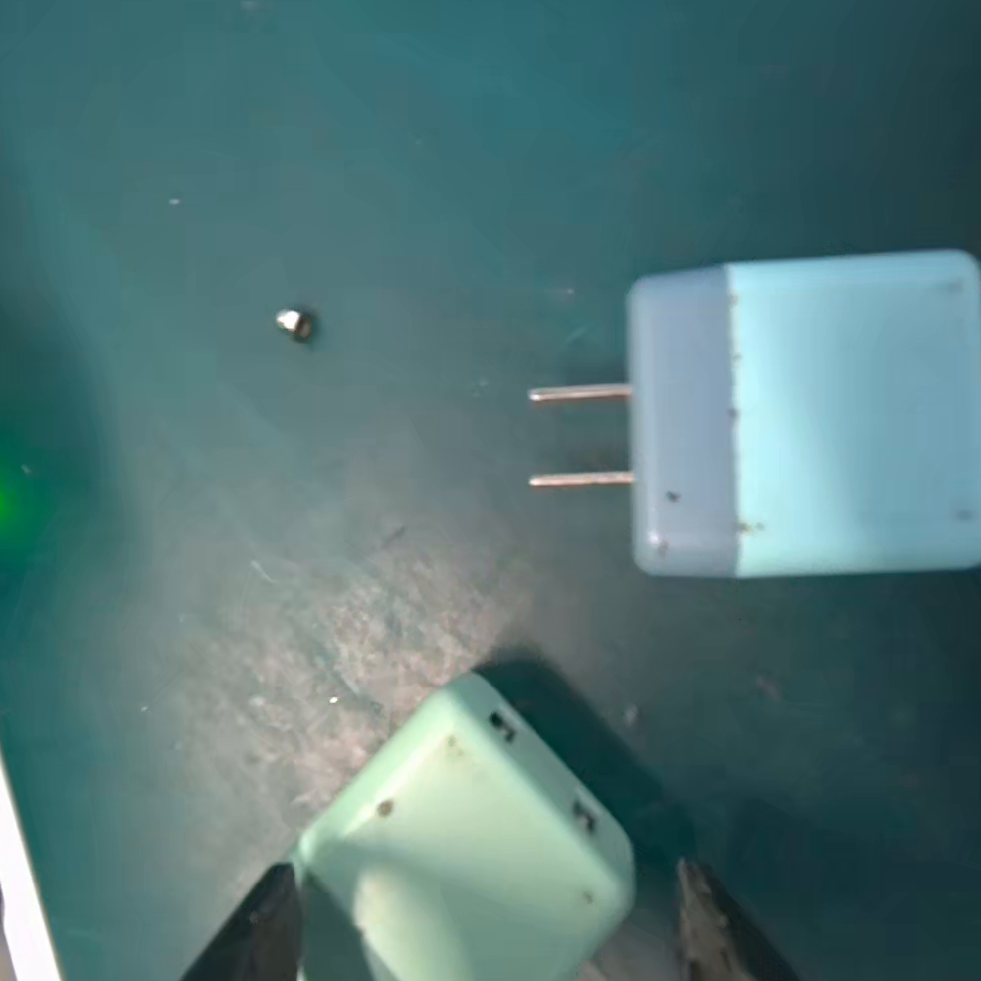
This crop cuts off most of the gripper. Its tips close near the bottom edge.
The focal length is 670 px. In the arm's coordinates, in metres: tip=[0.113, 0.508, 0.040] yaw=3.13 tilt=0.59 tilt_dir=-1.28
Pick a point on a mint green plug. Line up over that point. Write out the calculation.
Mint green plug: at (463, 890)
Where the gripper would land: (505, 926)
Offset right in the image ≈ -0.005 m
Offset up in the image ≈ 0.005 m
Image right, in the arm's axes = (cos(yaw), sin(yaw)) = (cos(3.13), sin(3.13)) = (-1.000, 0.012)
Image up, in the arm's axes = (-sin(yaw), cos(yaw)) = (-0.012, -1.000)
Move = offset right × image right + offset up × image up = -0.005 × (-1.000, 0.012) + 0.005 × (-0.012, -1.000) = (0.005, -0.005) m
New position = tip + move = (0.113, 0.508) + (0.005, -0.005) = (0.118, 0.503) m
Distance to move = √(0.005² + (-0.005)²) = 0.007 m
Lined up to begin with (within 0.02 m)? 0.007 < 0.02, so yes
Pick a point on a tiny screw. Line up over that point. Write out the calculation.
Tiny screw: at (295, 323)
Where the gripper would land: (505, 926)
Offset right in the image ≈ -0.046 m
Offset up in the image ≈ 0.093 m
Image right, in the arm's axes = (cos(yaw), sin(yaw)) = (cos(3.13), sin(3.13)) = (-1.000, 0.012)
Image up, in the arm's axes = (-sin(yaw), cos(yaw)) = (-0.012, -1.000)
Move = offset right × image right + offset up × image up = -0.046 × (-1.000, 0.012) + 0.093 × (-0.012, -1.000) = (0.045, -0.094) m
New position = tip + move = (0.113, 0.508) + (0.045, -0.094) = (0.158, 0.414) m
Distance to move = √(0.045² + (-0.094)²) = 0.104 m
Lined up to begin with (within 0.02 m)? 0.104 ≥ 0.02, so no
